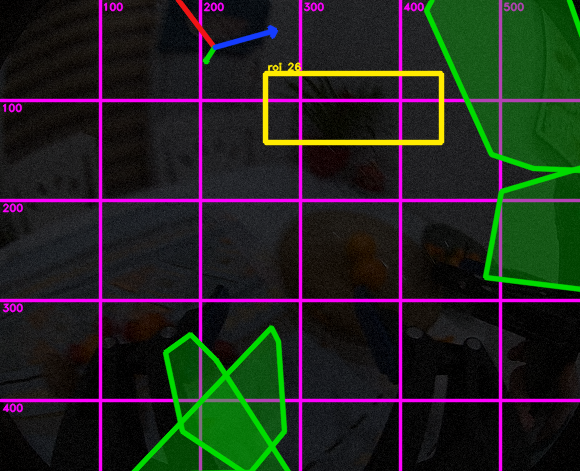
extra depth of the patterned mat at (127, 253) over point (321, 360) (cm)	6.3
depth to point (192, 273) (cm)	30.9
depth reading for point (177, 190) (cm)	51.2
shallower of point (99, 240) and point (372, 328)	point (372, 328)
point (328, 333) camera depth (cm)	26.5
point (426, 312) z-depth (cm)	27.7
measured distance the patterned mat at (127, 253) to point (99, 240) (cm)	9.5
